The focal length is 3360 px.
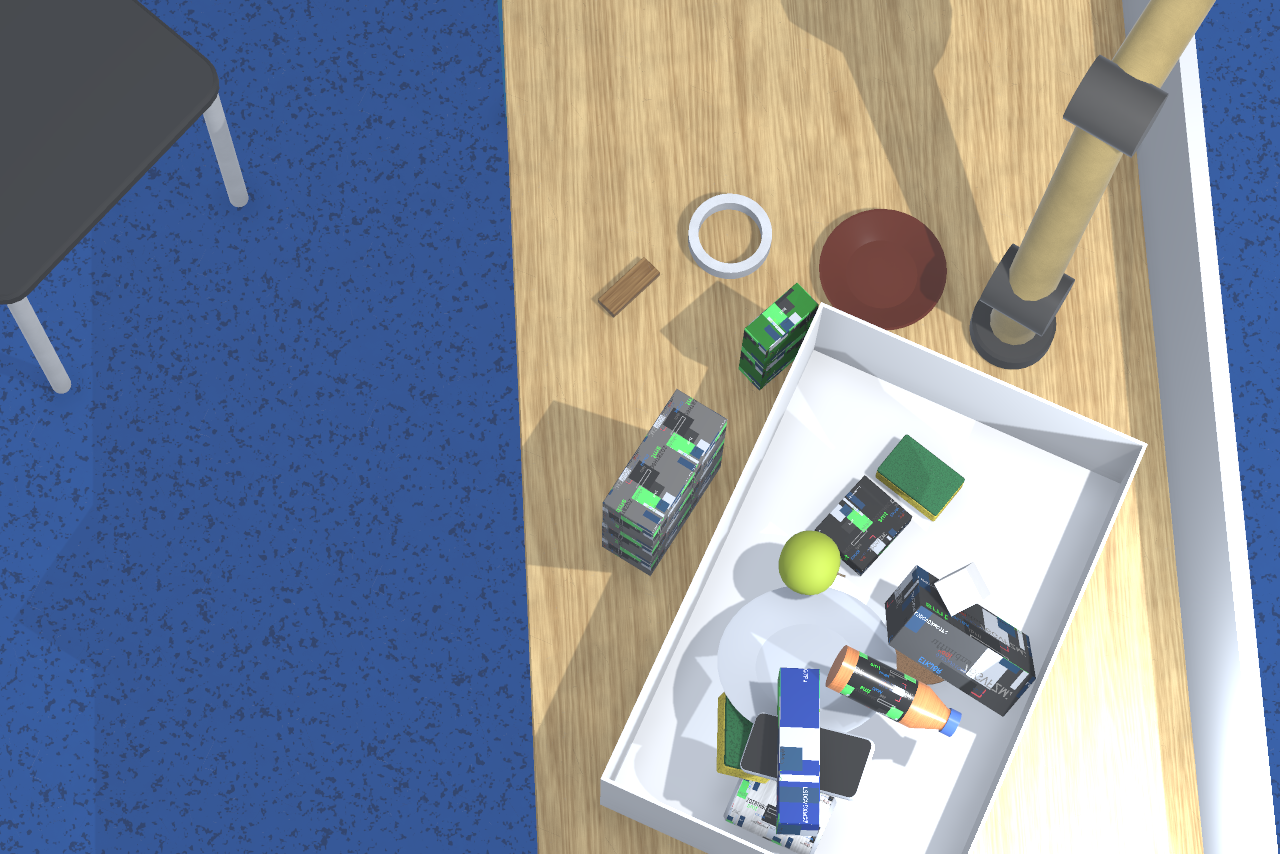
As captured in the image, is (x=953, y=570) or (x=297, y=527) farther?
(x=297, y=527)

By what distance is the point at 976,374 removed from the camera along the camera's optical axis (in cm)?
378.7

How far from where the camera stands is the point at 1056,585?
389.0 cm

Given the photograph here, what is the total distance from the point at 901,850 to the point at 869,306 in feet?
2.122

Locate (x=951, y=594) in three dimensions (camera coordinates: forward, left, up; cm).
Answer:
(373.3, -34.6, -18.6)

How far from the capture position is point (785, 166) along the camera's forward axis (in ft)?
13.216

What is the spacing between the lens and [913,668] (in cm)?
385.7

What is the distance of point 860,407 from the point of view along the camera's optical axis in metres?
3.945

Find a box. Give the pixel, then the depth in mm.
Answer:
(960, 643), 3734 mm

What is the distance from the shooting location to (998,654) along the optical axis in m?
3.739

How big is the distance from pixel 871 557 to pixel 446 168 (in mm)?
1351

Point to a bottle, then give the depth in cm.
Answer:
[890, 692], 369.6 cm

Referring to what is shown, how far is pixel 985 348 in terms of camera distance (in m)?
3.935

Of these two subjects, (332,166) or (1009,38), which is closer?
(1009,38)

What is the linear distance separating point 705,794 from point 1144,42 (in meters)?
0.994

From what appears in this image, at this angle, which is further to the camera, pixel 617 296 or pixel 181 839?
pixel 181 839

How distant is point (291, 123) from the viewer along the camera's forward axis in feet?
16.381

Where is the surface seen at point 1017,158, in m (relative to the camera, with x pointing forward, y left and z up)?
(4.035, -0.454, 0.323)

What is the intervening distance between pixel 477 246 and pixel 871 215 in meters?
1.084
